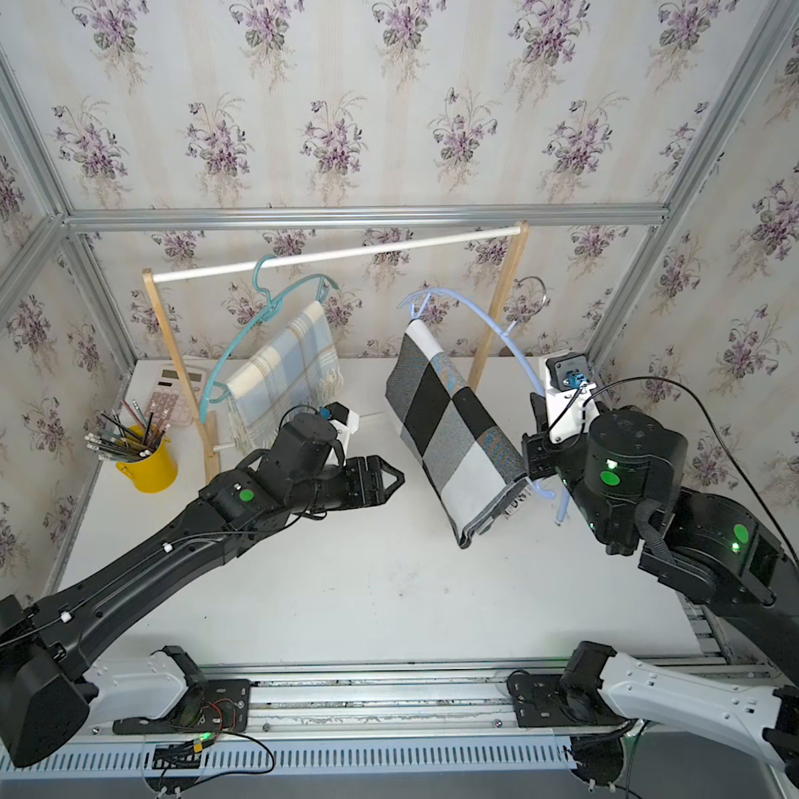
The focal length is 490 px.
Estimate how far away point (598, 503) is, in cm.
44.3
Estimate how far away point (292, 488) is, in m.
0.553
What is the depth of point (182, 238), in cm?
103.3
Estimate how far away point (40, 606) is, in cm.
42.0
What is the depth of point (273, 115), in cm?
85.2
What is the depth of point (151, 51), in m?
0.782
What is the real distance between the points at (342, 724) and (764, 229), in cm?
103.4
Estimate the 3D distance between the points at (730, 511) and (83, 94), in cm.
106.3
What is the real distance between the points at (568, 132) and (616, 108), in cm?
7.9
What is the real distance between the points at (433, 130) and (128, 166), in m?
0.569
